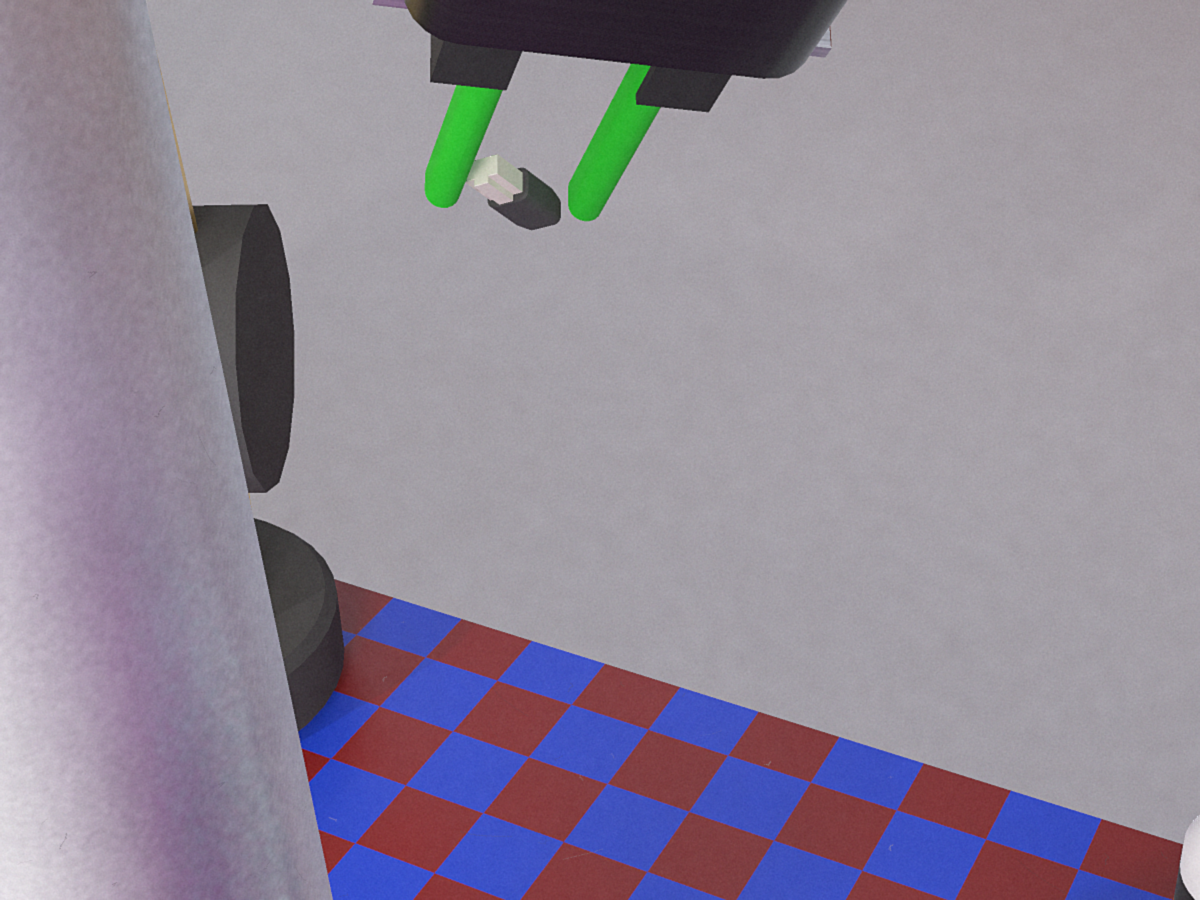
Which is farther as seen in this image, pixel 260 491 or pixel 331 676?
pixel 331 676

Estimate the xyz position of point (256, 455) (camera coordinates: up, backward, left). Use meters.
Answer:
(-0.002, -0.654, 0.113)

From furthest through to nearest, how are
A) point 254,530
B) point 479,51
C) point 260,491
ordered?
point 260,491 > point 479,51 > point 254,530

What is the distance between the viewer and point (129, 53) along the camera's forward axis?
0.463ft

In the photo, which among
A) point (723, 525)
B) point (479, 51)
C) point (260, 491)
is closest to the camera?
point (479, 51)

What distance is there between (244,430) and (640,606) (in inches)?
51.92

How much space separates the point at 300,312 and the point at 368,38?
91.3cm

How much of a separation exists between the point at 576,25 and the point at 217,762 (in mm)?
329

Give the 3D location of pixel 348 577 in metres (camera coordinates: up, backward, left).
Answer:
(-0.128, -1.991, 0.253)

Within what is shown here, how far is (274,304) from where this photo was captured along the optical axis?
686 millimetres

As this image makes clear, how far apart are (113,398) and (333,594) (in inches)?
23.58

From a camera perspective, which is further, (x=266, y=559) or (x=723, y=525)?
(x=723, y=525)

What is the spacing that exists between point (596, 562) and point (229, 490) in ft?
6.01

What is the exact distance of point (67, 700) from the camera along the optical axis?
15.9 centimetres

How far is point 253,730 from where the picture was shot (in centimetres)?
18.0

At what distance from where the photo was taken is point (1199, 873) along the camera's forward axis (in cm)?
56.4

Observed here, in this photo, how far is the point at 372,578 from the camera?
198.9 cm

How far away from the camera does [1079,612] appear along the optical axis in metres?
1.91

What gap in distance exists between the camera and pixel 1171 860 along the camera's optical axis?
0.66 metres

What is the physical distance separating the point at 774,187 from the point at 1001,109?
0.42 m

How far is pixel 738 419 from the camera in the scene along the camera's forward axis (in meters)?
2.22

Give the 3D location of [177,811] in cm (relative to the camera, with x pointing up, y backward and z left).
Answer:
(-3.2, -17.3, 3.7)
